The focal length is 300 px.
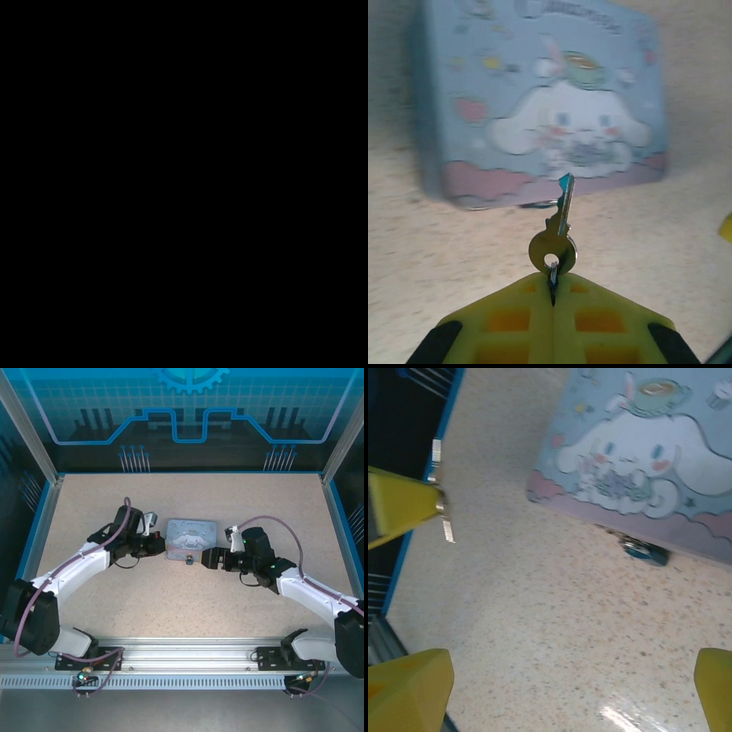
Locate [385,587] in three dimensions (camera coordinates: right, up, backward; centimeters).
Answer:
(-37.3, -8.4, -69.4)

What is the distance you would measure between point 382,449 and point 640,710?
680 mm

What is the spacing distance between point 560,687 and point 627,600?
3.98 inches

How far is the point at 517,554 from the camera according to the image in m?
0.351

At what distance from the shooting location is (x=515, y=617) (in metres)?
0.328

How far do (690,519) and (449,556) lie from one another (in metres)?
0.412

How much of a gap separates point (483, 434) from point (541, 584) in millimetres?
307

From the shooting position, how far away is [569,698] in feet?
0.824

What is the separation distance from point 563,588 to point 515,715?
0.135m

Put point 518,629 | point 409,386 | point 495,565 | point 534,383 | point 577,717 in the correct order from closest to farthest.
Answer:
point 577,717
point 518,629
point 495,565
point 534,383
point 409,386

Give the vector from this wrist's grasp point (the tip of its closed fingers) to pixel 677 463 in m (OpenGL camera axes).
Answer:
(0.057, 0.079, -0.053)

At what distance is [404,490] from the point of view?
0.571 ft

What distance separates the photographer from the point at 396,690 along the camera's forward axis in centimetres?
6.9

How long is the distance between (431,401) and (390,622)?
0.484 metres

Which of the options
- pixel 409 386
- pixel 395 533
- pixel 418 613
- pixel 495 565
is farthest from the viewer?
pixel 409 386

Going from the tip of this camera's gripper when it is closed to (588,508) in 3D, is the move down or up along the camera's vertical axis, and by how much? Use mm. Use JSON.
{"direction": "up", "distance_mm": 61}

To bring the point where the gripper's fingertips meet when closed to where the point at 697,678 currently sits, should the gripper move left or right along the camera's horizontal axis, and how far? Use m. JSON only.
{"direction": "right", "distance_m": 0.039}

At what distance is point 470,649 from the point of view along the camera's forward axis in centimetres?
37.8

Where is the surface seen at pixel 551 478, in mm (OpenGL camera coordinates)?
(1, 51, -217)

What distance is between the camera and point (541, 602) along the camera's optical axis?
0.303 m

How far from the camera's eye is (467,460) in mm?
519

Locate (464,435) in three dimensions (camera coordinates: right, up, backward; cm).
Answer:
(-15.4, 20.7, -55.0)

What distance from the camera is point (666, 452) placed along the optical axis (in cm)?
15.1

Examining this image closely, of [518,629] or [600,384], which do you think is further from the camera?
[518,629]

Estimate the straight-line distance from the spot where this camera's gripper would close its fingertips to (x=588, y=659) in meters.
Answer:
0.166

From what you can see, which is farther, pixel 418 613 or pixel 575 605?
pixel 418 613

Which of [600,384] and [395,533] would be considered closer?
[395,533]
